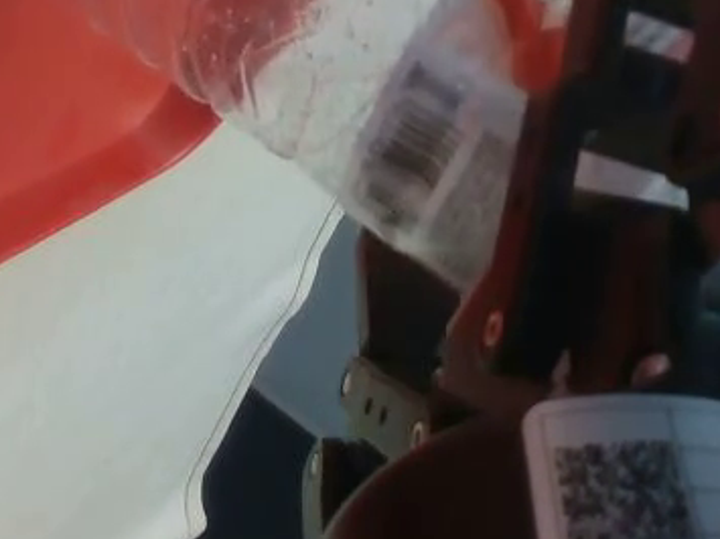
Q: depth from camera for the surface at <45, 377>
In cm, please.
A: 48.5
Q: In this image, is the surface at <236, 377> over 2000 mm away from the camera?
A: Nope
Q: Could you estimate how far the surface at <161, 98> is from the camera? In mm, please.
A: 407
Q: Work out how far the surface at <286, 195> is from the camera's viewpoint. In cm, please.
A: 60.1
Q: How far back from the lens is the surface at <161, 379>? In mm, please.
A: 615
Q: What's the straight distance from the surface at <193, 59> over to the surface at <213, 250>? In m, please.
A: 0.335
